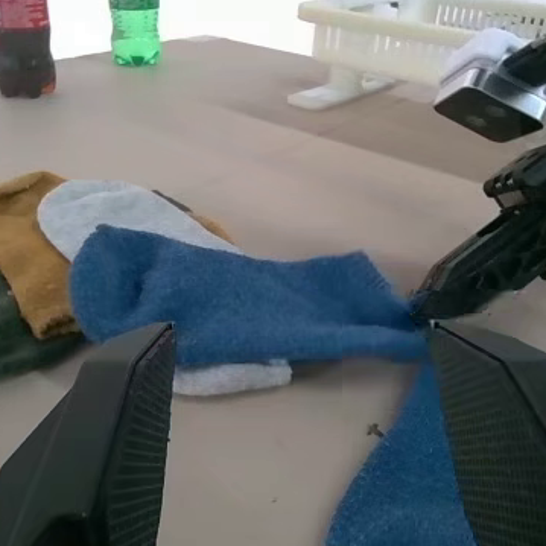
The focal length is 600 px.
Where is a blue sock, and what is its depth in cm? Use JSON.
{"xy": [239, 307], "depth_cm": 27.4}
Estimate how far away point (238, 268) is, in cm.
28.8
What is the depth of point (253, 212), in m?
0.396
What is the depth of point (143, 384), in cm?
7.9
